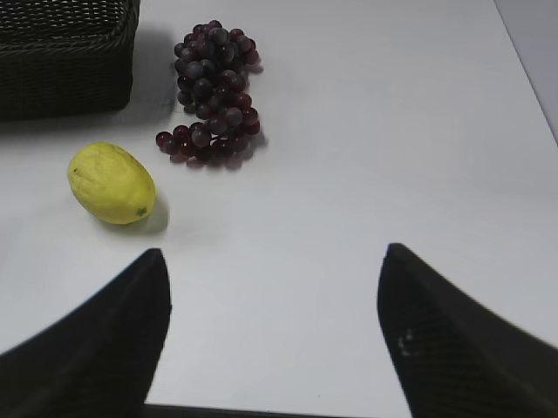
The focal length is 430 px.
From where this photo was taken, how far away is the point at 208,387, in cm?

The point at 208,387 sits about 30.7 cm away.

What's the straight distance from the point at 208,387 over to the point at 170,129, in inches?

Roughly 10.5 in.

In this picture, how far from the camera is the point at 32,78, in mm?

The camera is 410 mm from the point at 32,78.

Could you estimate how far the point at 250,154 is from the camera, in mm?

Around 439 mm.

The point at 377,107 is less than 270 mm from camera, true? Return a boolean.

False

